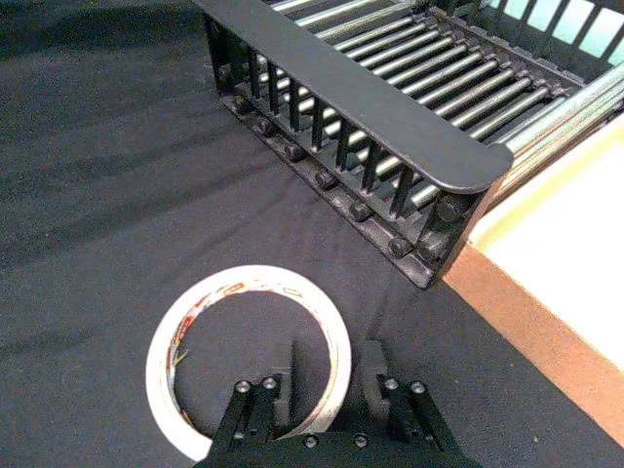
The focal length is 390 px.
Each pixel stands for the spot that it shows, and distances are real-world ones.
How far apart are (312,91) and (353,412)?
14.3 centimetres

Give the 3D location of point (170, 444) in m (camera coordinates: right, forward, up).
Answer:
(-0.060, 0.159, -0.086)

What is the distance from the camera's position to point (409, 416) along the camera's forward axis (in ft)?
0.472

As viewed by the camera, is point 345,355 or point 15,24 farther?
point 15,24

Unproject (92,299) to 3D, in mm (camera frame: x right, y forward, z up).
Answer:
(-116, 198, -31)

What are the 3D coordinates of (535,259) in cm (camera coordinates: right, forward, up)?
(12.8, 22.0, -1.2)

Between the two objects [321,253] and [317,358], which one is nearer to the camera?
[317,358]

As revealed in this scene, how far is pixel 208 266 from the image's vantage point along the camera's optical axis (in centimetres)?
21.3

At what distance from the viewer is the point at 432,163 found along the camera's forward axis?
13.9 centimetres

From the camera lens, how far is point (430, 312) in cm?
19.9

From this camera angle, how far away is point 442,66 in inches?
13.08

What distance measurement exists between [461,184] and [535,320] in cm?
8.1

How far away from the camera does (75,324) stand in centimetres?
19.0

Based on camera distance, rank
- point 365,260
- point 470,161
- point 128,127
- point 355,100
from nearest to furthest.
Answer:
point 470,161 → point 355,100 → point 365,260 → point 128,127

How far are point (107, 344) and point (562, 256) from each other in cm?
25.0

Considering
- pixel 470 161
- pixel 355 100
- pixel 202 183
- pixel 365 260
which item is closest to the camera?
pixel 470 161

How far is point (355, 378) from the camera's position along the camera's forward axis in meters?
0.178

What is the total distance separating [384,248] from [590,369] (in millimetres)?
108

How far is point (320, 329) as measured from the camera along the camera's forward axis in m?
0.191

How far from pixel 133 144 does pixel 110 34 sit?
171mm

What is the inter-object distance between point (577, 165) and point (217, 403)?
0.805ft

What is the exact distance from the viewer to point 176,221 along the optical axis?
230 millimetres
